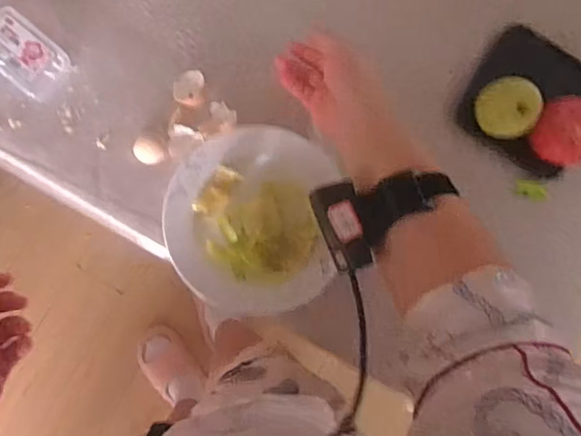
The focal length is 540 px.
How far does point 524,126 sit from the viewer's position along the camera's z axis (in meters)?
0.59

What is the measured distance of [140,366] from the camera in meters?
1.26

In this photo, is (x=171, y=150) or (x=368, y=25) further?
(x=368, y=25)

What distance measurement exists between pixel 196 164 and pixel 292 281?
0.16 m

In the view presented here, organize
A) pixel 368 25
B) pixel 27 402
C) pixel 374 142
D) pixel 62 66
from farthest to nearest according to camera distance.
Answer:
pixel 27 402
pixel 368 25
pixel 62 66
pixel 374 142

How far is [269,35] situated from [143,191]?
234mm

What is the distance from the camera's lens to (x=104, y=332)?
1.27 metres

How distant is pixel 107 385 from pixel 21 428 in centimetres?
20.5

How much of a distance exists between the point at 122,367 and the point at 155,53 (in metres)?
0.91

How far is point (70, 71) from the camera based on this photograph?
0.57 m

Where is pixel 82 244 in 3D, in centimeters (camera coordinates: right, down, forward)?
(-51.1, 6.5, 129.4)

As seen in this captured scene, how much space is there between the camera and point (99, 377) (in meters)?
1.26

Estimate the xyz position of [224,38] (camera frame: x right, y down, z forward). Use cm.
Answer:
(-7.6, -20.6, 61.6)

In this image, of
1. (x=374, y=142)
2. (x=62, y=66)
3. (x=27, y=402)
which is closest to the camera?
(x=374, y=142)

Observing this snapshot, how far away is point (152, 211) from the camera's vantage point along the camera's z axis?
0.59 meters

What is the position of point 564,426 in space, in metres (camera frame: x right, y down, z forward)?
(0.138, 0.106, 0.282)

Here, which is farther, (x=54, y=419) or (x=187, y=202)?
(x=54, y=419)

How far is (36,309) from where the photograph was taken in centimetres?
124.0

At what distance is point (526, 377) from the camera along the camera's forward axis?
0.32 m

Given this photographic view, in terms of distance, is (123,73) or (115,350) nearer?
(123,73)

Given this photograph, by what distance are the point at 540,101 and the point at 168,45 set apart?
40.9 cm

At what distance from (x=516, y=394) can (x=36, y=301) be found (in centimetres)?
119.4

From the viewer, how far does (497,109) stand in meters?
0.59
